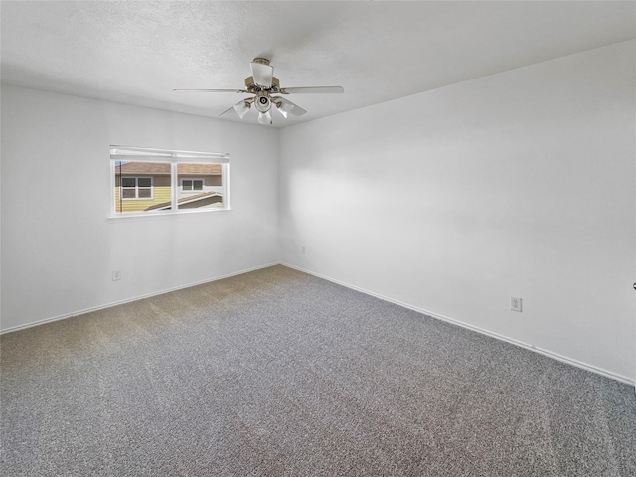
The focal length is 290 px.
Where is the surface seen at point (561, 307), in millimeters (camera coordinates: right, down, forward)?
(2000, 566, 2371)

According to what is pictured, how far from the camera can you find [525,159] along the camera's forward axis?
246 centimetres

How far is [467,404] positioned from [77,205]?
13.6 feet

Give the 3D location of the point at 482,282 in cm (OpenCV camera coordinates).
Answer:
(160, 43, 282)

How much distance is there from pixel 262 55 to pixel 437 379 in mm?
2769

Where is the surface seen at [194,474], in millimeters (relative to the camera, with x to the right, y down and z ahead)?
(-616, 1174, 1439)

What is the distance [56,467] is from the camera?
1478mm

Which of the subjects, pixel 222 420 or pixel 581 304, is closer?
pixel 222 420

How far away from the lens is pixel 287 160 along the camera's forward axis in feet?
16.1

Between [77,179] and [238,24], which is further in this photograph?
[77,179]

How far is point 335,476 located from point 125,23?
2.78 meters

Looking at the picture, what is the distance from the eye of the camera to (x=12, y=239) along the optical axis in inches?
113

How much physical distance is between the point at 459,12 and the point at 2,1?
249cm

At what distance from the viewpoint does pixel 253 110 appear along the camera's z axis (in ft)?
12.1

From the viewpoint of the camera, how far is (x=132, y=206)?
3777 mm

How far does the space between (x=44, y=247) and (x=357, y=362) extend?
11.1 feet

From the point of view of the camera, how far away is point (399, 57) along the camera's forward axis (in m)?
2.24

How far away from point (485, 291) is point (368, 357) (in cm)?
134

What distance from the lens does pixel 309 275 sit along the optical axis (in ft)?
15.4

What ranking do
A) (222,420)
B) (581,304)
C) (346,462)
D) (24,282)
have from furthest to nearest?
(24,282) > (581,304) > (222,420) > (346,462)

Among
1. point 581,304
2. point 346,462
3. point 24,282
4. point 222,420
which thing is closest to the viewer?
point 346,462

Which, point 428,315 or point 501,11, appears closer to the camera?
point 501,11

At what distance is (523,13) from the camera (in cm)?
169
